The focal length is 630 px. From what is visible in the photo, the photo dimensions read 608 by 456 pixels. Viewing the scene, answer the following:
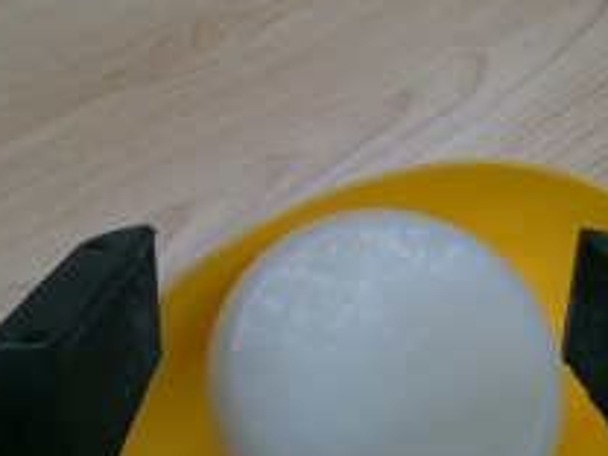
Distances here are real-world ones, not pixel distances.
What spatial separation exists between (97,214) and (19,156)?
0.03 m

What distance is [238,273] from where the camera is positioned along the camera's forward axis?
0.13 metres

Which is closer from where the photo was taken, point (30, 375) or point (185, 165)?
point (30, 375)

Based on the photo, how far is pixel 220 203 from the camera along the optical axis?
19.3 cm

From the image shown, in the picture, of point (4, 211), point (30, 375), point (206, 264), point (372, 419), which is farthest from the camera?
point (4, 211)

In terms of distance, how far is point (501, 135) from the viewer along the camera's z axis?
0.21 m

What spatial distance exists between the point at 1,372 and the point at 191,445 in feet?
0.22

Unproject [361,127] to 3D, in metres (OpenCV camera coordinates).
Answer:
(0.019, -0.033, 0.208)

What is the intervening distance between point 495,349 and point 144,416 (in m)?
0.06

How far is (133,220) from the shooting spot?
0.19 metres

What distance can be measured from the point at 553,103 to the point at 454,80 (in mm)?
35

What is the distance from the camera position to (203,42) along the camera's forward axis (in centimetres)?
22.1

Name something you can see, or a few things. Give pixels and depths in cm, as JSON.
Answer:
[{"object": "shallow yellow bowl", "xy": [542, 209], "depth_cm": 14.2}, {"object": "white ball", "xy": [384, 390], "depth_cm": 10.4}]

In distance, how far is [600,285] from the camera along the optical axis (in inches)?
3.60

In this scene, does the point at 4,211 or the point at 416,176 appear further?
the point at 4,211

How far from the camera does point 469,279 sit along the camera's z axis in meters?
0.12

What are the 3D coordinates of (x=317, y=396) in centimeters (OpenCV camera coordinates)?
(0.2, 2.8, 10.4)

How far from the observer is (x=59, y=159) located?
0.20 m
